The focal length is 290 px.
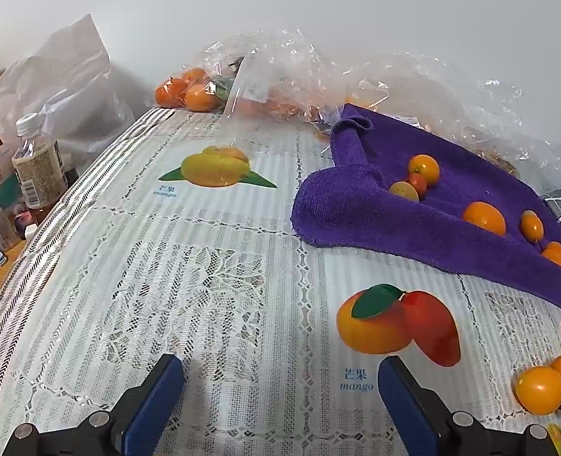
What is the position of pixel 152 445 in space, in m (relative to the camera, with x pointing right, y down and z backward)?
(-0.039, 0.063, -0.063)

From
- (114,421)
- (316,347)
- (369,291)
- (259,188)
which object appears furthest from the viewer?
(259,188)

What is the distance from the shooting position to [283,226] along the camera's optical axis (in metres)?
0.19

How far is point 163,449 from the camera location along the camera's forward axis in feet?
0.27

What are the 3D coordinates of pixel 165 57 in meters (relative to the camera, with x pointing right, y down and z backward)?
(-0.185, -0.292, -0.405)

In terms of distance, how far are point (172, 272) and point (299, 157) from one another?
16.9cm

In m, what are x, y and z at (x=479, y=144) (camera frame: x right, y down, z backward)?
(0.289, -0.138, -0.352)

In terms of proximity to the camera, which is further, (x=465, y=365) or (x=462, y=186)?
(x=462, y=186)

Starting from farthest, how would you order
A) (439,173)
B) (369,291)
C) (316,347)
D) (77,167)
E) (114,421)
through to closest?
1. (77,167)
2. (439,173)
3. (369,291)
4. (316,347)
5. (114,421)

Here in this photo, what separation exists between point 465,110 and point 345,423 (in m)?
0.46

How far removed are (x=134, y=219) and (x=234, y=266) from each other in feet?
0.25

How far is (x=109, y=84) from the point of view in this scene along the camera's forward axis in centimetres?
34.2

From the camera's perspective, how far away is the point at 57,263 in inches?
5.36

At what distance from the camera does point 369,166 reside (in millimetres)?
188

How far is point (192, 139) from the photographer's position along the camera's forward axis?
10.38 inches

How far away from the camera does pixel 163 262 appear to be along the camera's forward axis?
0.496 feet

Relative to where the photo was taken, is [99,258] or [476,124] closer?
[99,258]

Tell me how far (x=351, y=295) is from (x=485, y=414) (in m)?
0.11

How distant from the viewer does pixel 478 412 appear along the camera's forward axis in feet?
0.36

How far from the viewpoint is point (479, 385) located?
0.404 feet

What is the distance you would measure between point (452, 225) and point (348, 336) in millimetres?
108

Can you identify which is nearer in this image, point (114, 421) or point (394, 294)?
point (114, 421)

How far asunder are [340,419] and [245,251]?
0.10 m
